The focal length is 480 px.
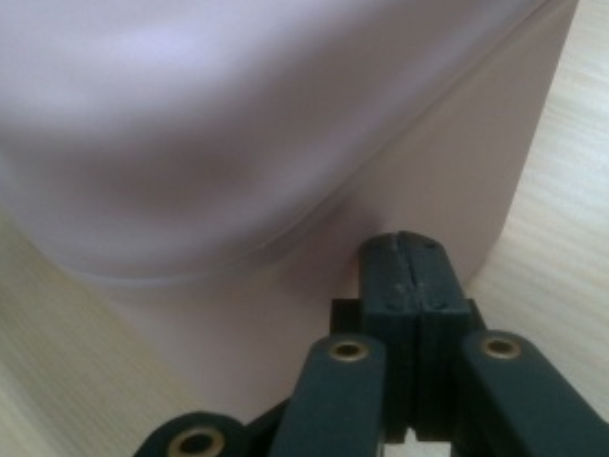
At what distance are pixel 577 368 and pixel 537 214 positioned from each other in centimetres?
8.0

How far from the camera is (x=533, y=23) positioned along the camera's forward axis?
9.1 cm

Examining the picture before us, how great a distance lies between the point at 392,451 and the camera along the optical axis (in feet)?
0.55

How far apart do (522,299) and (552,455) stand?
16.4cm

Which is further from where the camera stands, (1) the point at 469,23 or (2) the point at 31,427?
(2) the point at 31,427

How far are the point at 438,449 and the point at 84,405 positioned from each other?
135 millimetres

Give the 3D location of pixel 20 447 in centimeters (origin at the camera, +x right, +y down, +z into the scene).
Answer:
(-10.3, 8.1, 18.4)

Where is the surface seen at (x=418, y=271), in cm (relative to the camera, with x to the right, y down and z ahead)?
(2.1, 0.8, 8.7)

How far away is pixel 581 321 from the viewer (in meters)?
0.19

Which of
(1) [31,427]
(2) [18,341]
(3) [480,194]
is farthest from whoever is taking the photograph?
(2) [18,341]

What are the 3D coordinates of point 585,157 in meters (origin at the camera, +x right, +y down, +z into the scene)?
(0.152, -0.039, 0.245)

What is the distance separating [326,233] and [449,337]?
2.7cm

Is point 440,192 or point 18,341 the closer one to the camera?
point 440,192

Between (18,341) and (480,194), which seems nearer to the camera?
(480,194)

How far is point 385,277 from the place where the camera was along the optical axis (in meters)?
0.09

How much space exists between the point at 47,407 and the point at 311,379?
0.17m

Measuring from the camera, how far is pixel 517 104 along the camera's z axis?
124 mm

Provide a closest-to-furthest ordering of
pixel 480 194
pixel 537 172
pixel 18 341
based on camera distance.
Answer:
pixel 480 194 < pixel 18 341 < pixel 537 172

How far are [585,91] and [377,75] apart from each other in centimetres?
26.6

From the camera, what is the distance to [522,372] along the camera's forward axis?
0.06 metres

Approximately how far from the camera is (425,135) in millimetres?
86

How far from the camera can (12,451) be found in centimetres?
18.4

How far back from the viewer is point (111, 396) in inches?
7.57
